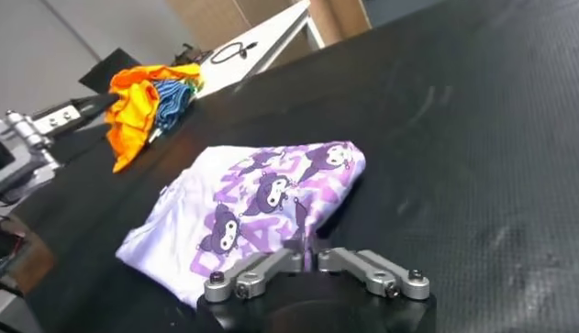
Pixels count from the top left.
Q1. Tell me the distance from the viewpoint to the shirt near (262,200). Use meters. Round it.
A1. About 0.26 meters

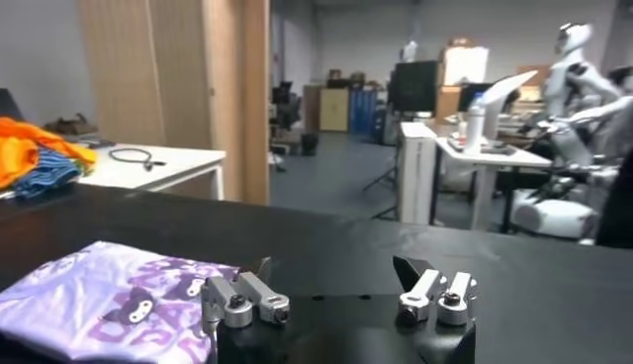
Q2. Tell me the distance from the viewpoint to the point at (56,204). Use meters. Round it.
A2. About 0.75 meters

